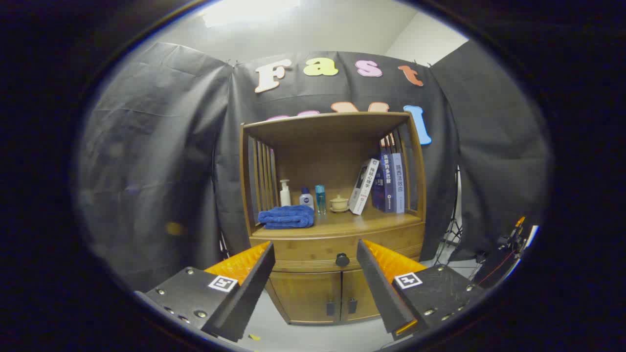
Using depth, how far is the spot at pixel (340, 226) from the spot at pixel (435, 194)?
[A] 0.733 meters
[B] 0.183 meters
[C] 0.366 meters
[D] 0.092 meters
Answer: A
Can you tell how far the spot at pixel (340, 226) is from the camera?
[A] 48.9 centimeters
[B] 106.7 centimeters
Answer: A
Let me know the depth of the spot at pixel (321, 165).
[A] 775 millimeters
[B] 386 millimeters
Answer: A
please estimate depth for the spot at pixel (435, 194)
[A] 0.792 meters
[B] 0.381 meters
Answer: A
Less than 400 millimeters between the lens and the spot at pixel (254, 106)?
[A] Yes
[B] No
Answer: B
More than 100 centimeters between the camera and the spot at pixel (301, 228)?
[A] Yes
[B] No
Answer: B
